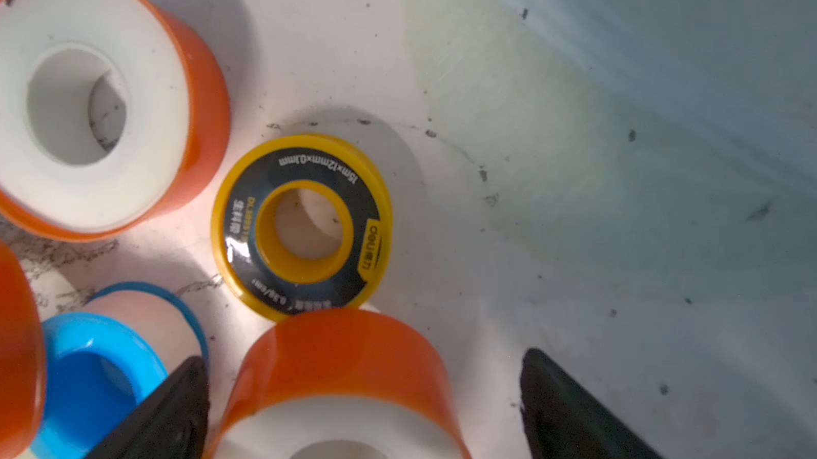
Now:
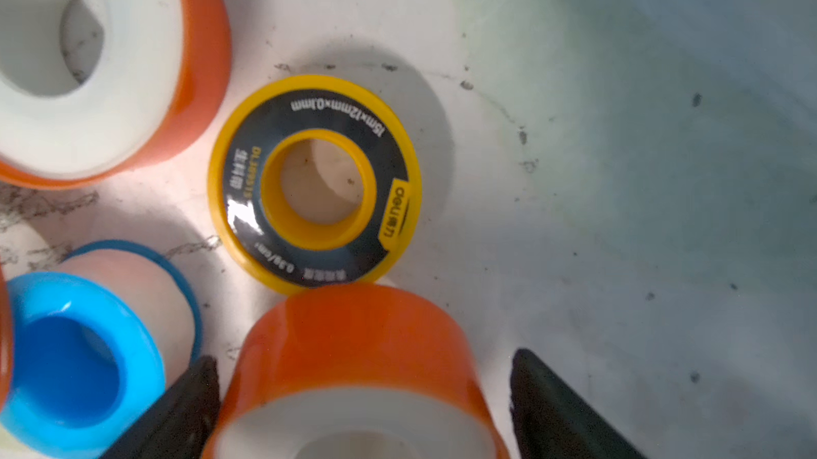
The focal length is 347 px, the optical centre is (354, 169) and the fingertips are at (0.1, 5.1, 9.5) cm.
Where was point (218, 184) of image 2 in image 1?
[219, 230]
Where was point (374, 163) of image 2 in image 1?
[350, 206]
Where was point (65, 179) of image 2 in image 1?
[92, 232]
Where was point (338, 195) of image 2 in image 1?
[324, 233]
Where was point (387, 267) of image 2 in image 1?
[366, 295]
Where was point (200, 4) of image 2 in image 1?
[203, 84]
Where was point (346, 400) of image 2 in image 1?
[327, 411]
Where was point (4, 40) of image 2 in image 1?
[45, 120]
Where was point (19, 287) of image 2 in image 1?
[51, 326]
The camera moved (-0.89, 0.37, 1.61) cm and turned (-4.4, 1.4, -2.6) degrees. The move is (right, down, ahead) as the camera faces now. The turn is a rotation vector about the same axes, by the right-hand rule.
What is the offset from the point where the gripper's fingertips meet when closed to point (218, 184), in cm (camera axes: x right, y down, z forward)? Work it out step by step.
Same point in image 1: (219, 230)
Lens distortion: small, but non-square pixels can throw off triangulation
Estimated depth ≈ 9.2 cm
Right of the camera = (x - centre x) × depth / focal length = (218 - 354) × 9.2 / 347 = -3.6 cm
Down from the camera = (y - centre y) × depth / focal length = (184 - 169) × 9.2 / 347 = 0.4 cm
From the fingertips = (right, down, depth) - fingertips = (-3.6, 0.4, 9.2) - (0.1, 5.1, 9.5) = (-3.7, -4.7, -0.3) cm
Between the fingers? no
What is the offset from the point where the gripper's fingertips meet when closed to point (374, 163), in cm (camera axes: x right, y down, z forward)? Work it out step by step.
Same point in image 1: (350, 206)
Lens distortion: small
With the camera's turn undone = (350, 206) rotated by (4.4, -1.4, 2.6) degrees = (340, 179)
Parallax in x = 340 - 374 = -34 px
Pixels from centre = 340 - 354 = -14 px
Depth = (focal length × move right - pixels from centre × move ahead) / parallax = (347 × (-0.89) - (-14) × 1.61) / (-34) = (-308.83 - (-22.54)) / (-34) = -286.29 / (-34) = 8.4 cm
Right of the camera = (x - centre x) × depth / focal length = (374 - 354) × 8.4 / 347 = 0.5 cm
Down from the camera = (y - centre y) × depth / focal length = (163 - 169) × 8.4 / 347 = -0.1 cm
From the fingertips = (right, down, depth) - fingertips = (0.5, -0.1, 8.4) - (0.1, 5.1, 9.5) = (0.4, -5.2, -1.1) cm
Between the fingers? no
